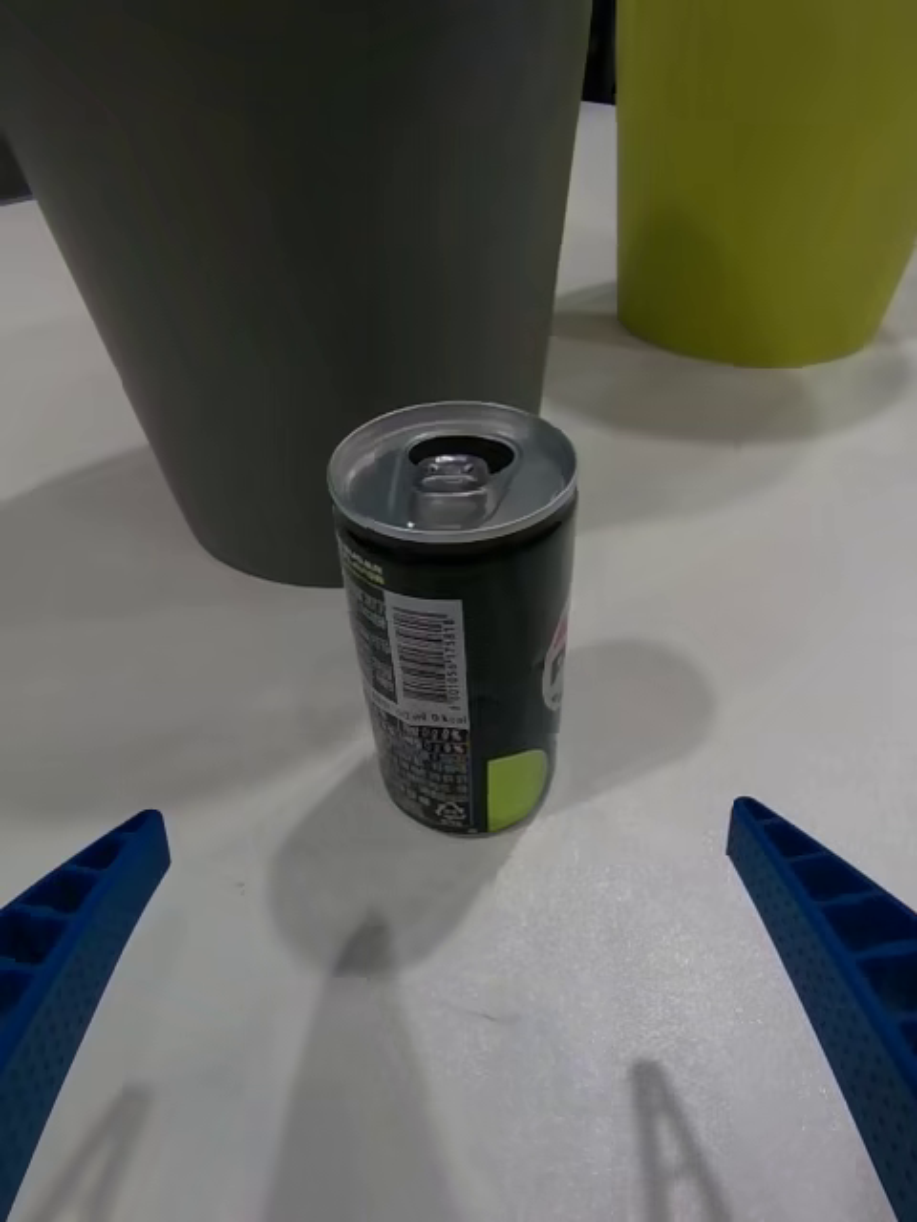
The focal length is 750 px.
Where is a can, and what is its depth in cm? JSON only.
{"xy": [457, 558], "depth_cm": 14.2}
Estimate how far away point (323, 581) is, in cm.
28.5
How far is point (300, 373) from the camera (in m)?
0.222
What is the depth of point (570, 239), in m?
0.595
